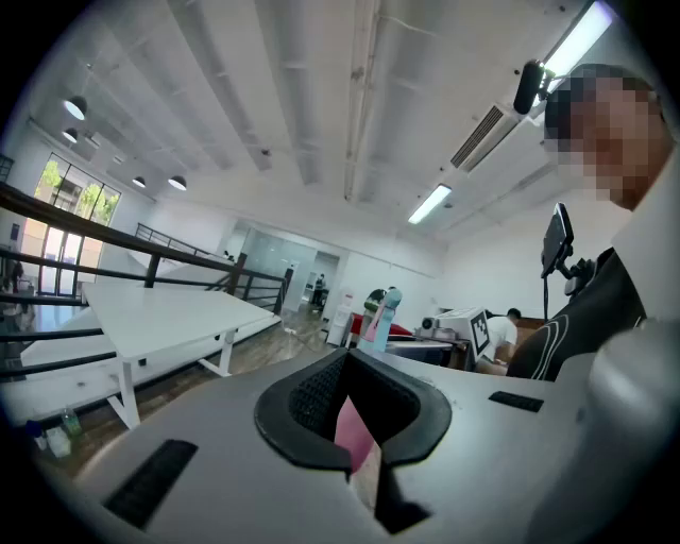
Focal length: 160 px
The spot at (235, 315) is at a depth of 102.6cm.
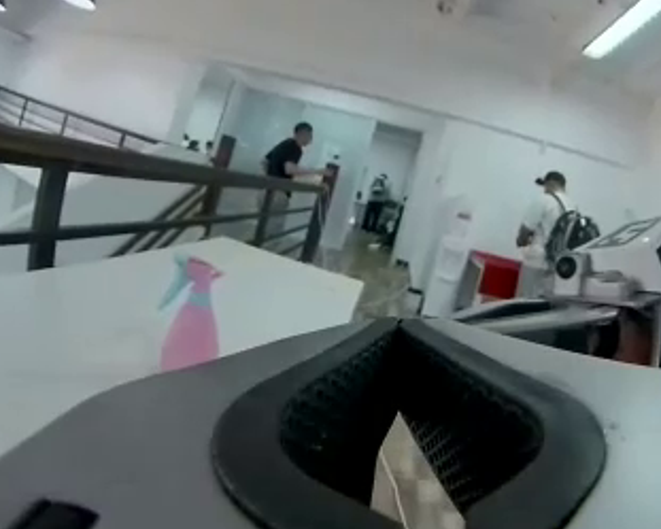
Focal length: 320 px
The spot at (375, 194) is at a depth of 735.6cm.
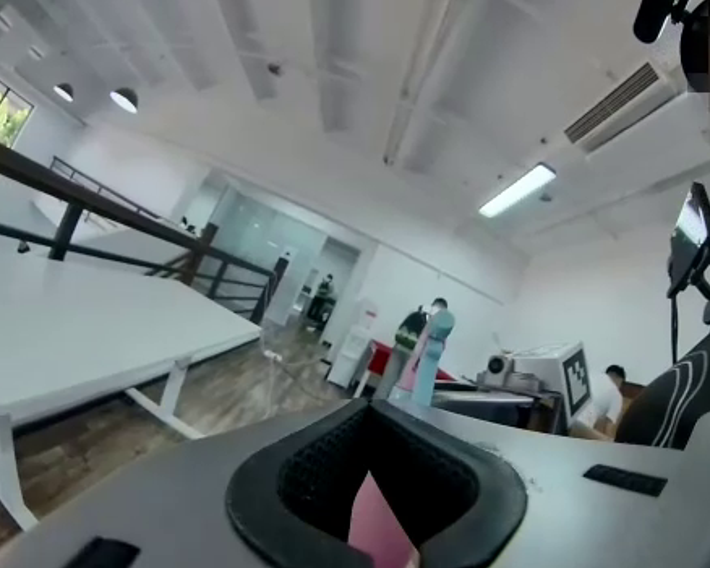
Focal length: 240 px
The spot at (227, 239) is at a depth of 608.6cm.
